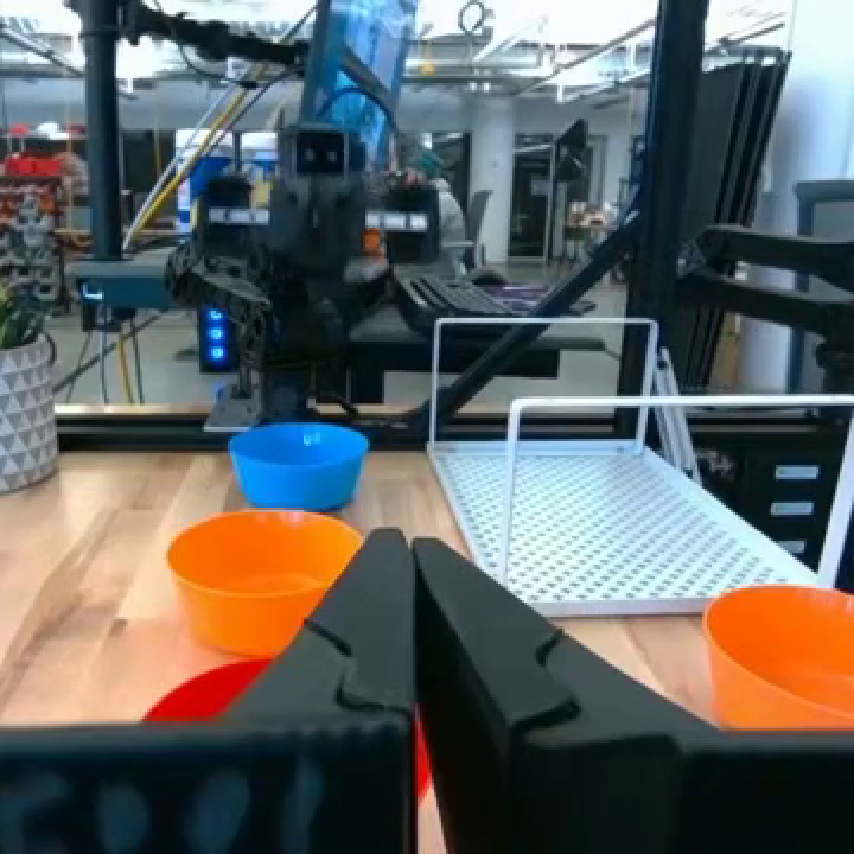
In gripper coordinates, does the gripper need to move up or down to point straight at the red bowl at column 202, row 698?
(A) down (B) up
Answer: (A)
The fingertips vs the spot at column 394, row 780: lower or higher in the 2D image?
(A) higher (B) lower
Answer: (A)
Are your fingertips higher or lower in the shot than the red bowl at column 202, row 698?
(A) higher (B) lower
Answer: (A)
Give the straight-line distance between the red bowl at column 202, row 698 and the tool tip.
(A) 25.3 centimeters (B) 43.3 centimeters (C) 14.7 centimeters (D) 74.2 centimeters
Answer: (A)
